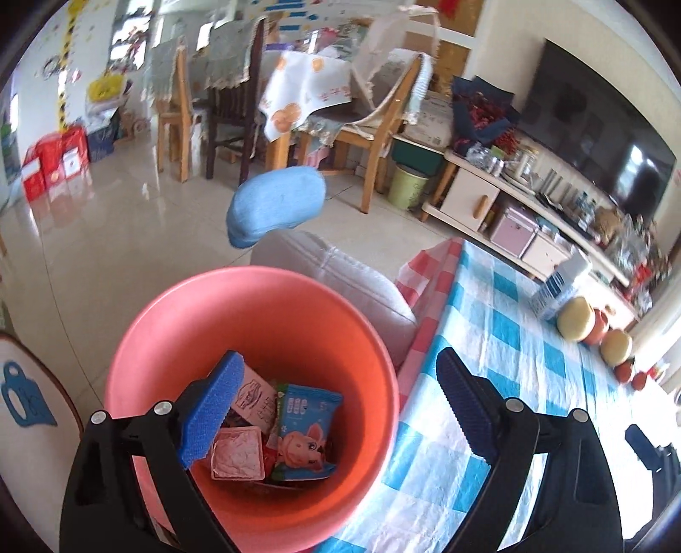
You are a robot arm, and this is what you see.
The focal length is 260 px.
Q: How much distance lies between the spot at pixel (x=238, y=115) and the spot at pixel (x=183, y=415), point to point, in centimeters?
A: 137.8 cm or so.
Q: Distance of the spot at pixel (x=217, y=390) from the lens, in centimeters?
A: About 8.4 cm from the camera.
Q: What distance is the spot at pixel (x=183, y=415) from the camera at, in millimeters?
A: Roughly 63 mm from the viewpoint.
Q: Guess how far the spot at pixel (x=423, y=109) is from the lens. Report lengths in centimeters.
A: Roughly 121.6 cm from the viewpoint.
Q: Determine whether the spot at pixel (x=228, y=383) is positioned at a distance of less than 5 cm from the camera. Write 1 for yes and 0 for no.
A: 0
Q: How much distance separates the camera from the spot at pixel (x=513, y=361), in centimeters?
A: Approximately 27.8 cm.
